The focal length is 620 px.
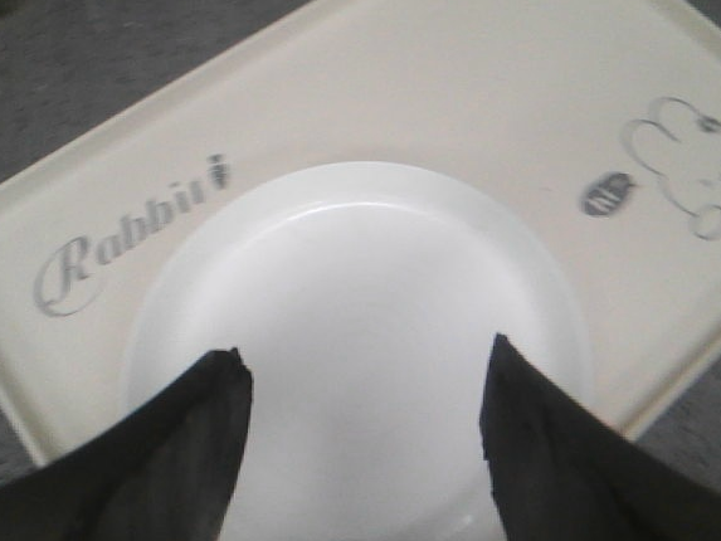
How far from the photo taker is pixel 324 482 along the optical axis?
246 mm

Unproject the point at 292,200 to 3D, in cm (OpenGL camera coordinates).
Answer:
(-3.1, 3.2, -28.0)

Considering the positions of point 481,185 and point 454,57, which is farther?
point 454,57

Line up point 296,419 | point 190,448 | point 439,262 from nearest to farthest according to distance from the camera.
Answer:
point 190,448, point 296,419, point 439,262

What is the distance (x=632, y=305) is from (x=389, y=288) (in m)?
0.11

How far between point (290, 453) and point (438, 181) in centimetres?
13.4

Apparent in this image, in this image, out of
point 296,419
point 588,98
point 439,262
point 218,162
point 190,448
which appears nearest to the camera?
point 190,448

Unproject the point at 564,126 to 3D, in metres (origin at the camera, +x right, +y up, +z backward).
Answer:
(0.105, 0.074, -0.317)

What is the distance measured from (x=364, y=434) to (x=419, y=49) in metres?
0.20

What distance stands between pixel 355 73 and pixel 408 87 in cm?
2.9

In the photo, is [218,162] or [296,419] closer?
[296,419]

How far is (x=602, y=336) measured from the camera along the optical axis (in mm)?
275

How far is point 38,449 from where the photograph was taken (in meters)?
0.24

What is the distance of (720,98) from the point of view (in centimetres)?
32.6

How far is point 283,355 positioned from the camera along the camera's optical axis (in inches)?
10.41

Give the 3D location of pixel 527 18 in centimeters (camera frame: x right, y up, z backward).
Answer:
(9.4, 14.2, -34.4)

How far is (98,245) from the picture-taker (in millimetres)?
284

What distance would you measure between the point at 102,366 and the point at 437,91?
8.25 inches

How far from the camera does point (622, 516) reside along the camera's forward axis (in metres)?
0.07

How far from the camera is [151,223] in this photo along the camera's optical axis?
289 mm

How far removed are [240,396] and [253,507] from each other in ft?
0.47

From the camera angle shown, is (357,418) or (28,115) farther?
(28,115)

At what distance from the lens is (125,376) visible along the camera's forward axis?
0.24 meters
